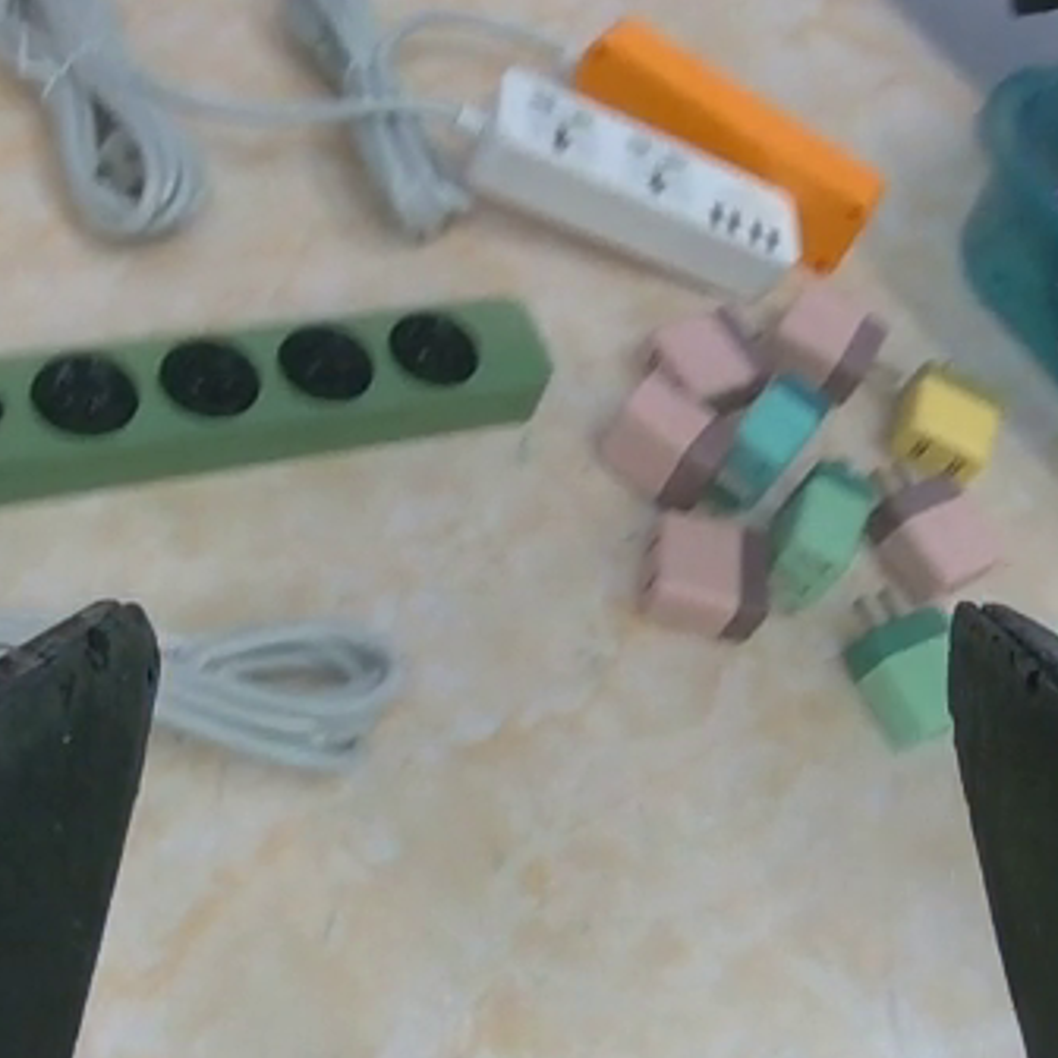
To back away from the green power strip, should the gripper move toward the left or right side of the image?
right
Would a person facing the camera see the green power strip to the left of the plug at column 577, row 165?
no
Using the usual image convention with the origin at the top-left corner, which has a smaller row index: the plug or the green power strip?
the plug
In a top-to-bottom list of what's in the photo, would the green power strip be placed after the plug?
yes
